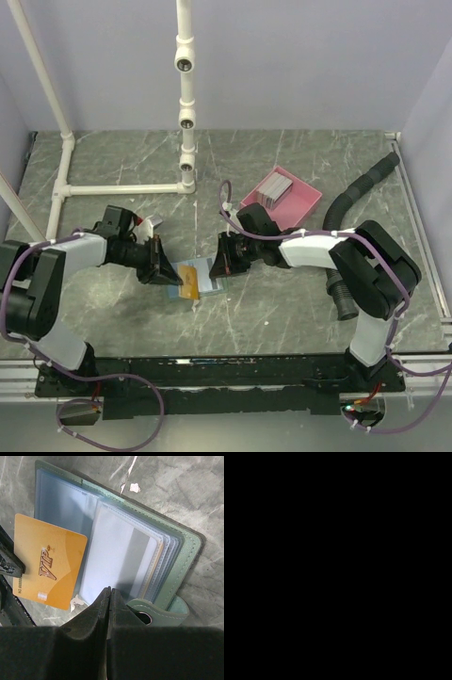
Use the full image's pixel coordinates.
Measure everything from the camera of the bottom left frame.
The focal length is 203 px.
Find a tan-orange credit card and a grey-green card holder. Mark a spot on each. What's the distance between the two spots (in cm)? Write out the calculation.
Tan-orange credit card: at (50, 568), depth ≈ 16.8 cm
Grey-green card holder: at (190, 549), depth ≈ 11.6 cm
Gap across the image ≈ 9.9 cm
Depth gap = 16.8 - 11.6 = 5.2 cm
Total distance = √(gap across the image² + depth gap²) = √(9.9² + 5.2²) = 11.2 cm
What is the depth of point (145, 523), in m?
0.126
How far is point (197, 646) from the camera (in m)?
0.031
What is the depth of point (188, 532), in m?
0.116
